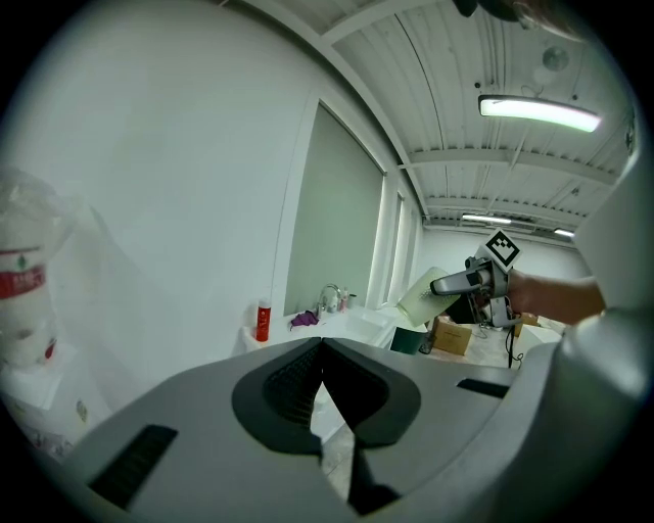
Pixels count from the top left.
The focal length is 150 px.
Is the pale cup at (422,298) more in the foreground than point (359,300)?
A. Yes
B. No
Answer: A
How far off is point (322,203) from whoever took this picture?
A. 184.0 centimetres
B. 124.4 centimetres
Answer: B
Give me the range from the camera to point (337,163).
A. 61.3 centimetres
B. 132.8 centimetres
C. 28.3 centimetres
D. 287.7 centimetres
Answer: B
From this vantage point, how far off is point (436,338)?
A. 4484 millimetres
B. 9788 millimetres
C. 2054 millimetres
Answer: C
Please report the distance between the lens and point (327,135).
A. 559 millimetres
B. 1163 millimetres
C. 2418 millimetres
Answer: B
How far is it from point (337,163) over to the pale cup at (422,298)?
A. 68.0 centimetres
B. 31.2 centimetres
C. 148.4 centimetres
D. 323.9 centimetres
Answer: C
